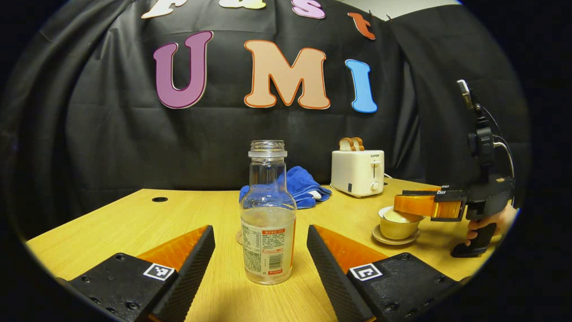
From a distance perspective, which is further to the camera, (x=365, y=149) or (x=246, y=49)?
(x=365, y=149)

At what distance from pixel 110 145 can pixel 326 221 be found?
2.541 feet

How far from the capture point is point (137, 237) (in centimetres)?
21.9

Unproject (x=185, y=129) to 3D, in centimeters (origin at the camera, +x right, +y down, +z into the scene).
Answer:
(-33.7, -11.8, 53.5)

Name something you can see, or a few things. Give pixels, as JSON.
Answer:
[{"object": "part-full water bottle", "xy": [268, 220]}]

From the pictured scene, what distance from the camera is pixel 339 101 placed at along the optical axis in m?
0.680

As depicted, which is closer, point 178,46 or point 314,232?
point 314,232

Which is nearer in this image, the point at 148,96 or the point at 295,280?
the point at 295,280

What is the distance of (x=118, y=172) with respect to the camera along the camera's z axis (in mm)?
470

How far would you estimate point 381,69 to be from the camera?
0.739 m

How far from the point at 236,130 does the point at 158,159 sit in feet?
1.011

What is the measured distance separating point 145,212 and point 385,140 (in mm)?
980

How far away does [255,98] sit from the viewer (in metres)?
0.572

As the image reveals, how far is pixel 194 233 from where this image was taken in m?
0.124

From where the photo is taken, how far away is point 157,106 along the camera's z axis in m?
0.489

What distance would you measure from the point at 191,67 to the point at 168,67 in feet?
0.382

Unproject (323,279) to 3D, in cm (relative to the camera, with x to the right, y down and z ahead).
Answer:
(3.0, 9.3, 9.9)

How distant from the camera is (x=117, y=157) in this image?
46.1 centimetres
